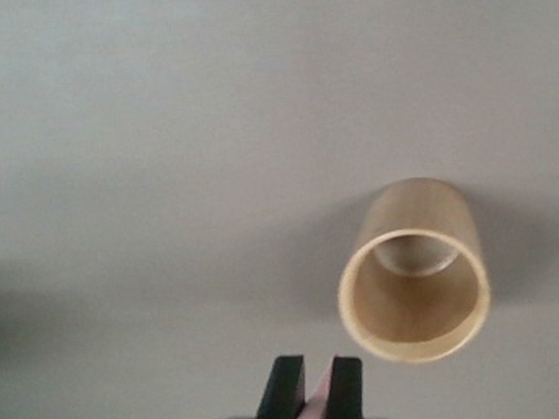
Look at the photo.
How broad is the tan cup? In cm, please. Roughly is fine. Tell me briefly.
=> The tan cup: about 8 centimetres.
